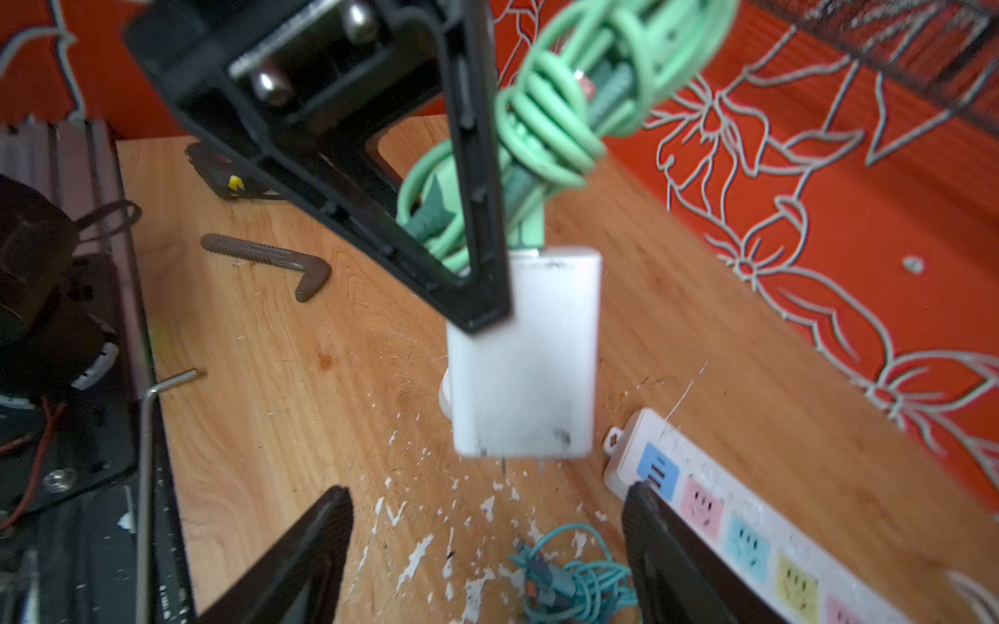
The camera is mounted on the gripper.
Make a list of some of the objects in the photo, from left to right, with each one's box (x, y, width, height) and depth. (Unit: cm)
brown metal hex key: [201, 233, 130, 70], 35.9 cm
teal cable bundle: [397, 0, 341, 272], 7.8 cm
teal cable bundle: [509, 523, 128, 101], 24.8 cm

